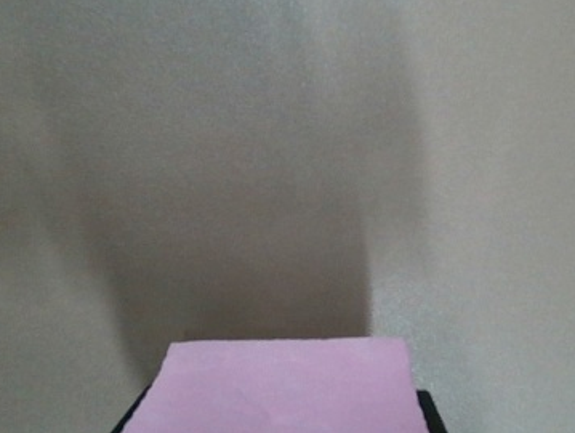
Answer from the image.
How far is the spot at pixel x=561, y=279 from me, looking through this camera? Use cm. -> around 19.4 centimetres
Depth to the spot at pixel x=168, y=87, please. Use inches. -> around 7.0 inches
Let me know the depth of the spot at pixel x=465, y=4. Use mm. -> around 175 millimetres
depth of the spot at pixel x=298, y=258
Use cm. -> around 18.9 centimetres
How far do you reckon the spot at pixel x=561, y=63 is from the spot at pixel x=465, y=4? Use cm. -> around 3.4 centimetres
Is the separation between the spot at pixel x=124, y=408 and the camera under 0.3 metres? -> yes
